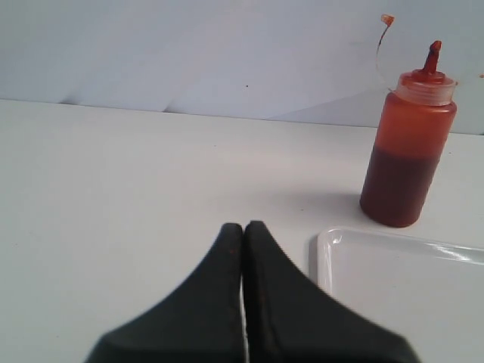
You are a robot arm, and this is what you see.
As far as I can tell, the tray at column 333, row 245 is 41 cm from the camera.
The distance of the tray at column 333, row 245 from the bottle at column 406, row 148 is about 13 cm.
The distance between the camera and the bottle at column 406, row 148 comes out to 39 cm.
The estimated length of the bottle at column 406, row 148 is 19 cm.
